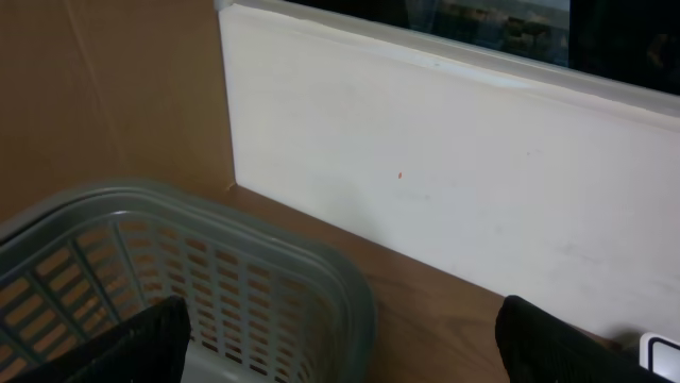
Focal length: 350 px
Q: How far is the grey basket at (213, 278) from where the fingertips are? In inches, please.
A: About 11.4 inches.
